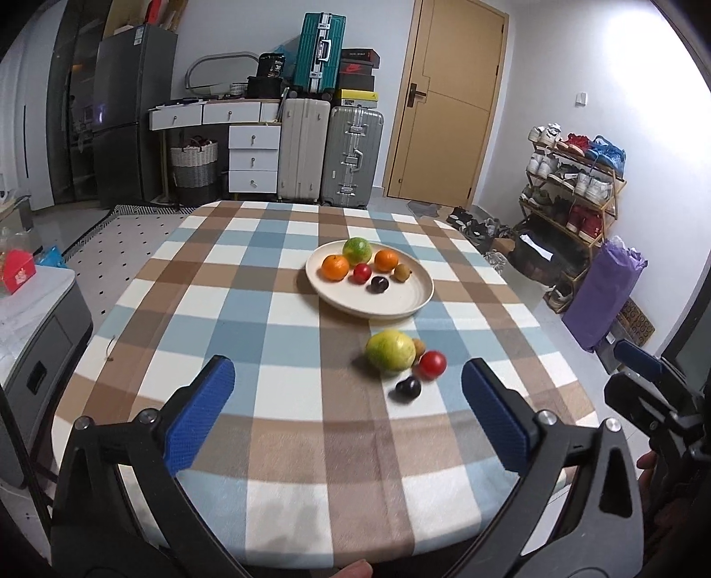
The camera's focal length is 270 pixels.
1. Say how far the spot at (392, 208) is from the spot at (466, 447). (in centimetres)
About 254.6 cm.
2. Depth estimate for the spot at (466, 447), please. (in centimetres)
Depth: 25.1 cm.
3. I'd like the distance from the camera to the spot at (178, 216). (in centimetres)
Around 178.8 cm.
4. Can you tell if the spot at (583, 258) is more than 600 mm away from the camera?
yes
